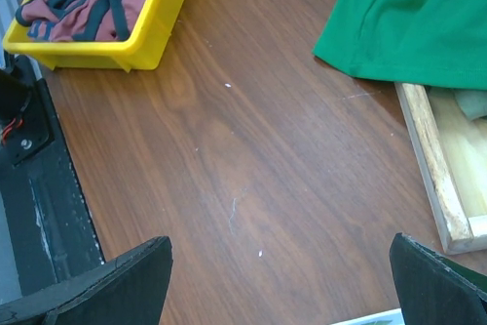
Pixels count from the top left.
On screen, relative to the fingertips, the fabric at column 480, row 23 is higher.
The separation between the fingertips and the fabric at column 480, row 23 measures 27.6 centimetres.
